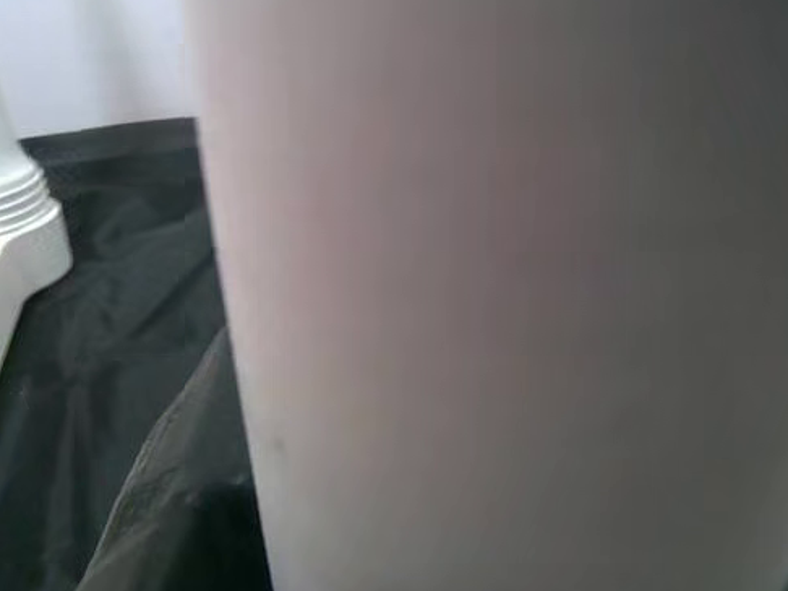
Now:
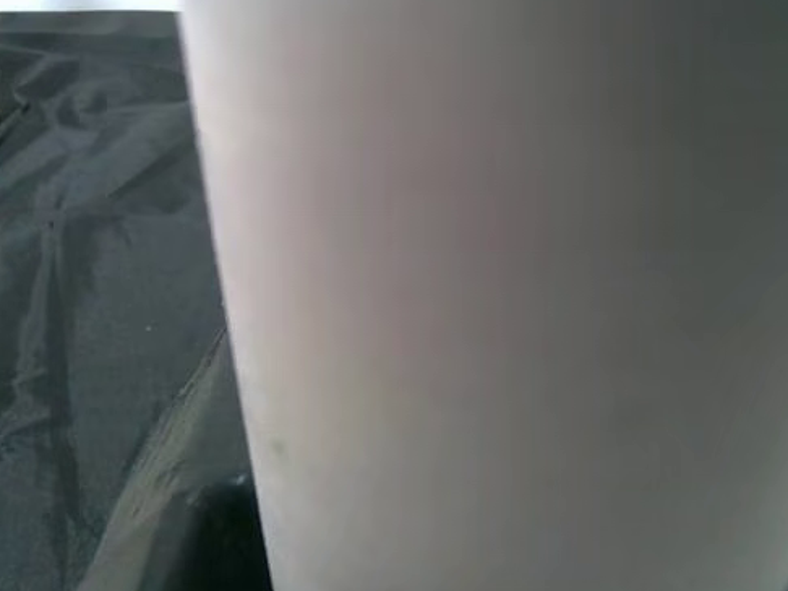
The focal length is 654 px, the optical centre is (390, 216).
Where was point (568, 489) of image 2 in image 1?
out of view
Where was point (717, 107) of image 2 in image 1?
out of view
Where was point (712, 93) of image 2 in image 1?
out of view
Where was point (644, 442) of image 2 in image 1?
out of view
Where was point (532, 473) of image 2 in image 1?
out of view
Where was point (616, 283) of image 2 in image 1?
out of view
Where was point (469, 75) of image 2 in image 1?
out of view
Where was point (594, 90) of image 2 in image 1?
out of view
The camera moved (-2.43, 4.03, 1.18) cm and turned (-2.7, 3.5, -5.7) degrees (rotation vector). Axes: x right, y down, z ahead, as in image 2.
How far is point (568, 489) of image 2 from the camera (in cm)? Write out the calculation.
Match in image 1: out of view, so can't triangulate
Estimated depth ≈ 5.5 cm
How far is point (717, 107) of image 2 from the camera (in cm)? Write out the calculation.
Match in image 1: out of view, so can't triangulate
Estimated depth ≈ 4.1 cm
